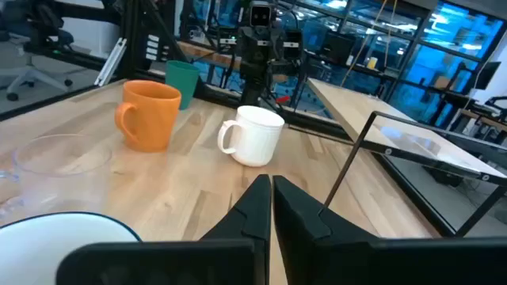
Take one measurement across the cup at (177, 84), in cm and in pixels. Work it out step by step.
Physical size ≈ 6.8 cm
Opposite edges: (165, 82), (195, 88)
Size in the image = √((195 − 165)² + (88 − 82)²) = 31 px
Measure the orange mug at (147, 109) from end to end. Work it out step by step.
Physical size ≈ 12.0 cm
Opposite edges: (135, 150), (155, 82)
Size in the image = √((155 − 135)² + (150 − 82)²) = 71 px
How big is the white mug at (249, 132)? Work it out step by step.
Physical size ≈ 11.4 cm
Opposite edges: (239, 162), (258, 106)
Size in the image = √((258 − 239)² + (162 − 106)²) = 59 px
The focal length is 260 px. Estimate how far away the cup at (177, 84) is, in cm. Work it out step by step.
Depth = focal length × physical size ÷ size in the image = 260 × 6.8 ÷ 31 = 57.0 cm
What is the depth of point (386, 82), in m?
4.351
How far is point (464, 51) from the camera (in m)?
4.226
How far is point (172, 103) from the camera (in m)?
0.391
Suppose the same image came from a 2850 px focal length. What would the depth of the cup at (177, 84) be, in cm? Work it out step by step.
Depth = focal length × physical size ÷ size in the image = 2850 × 6.8 ÷ 31 = 625.2 cm
